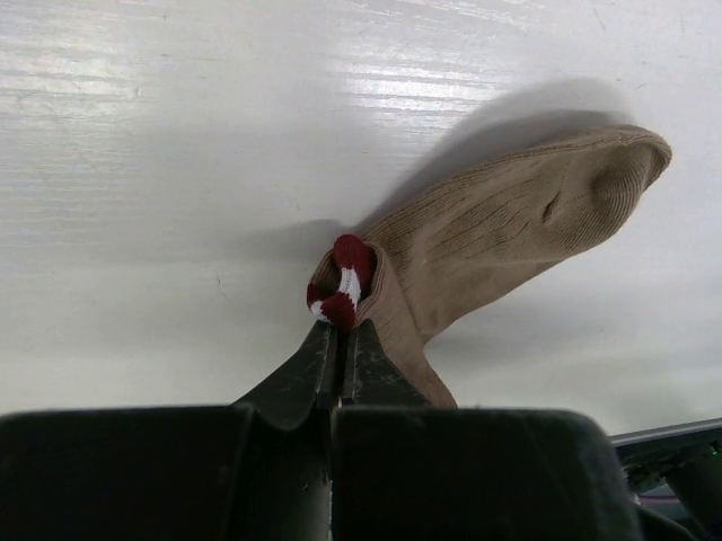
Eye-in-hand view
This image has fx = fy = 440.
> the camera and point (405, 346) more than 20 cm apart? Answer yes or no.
no
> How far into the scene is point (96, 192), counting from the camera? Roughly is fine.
13 cm
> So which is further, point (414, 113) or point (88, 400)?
point (88, 400)
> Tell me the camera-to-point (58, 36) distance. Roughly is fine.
10 cm
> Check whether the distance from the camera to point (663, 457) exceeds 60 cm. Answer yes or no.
no
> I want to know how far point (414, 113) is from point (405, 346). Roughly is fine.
9 cm
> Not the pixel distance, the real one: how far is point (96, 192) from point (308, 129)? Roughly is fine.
6 cm
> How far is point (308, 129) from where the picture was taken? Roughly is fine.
13 cm
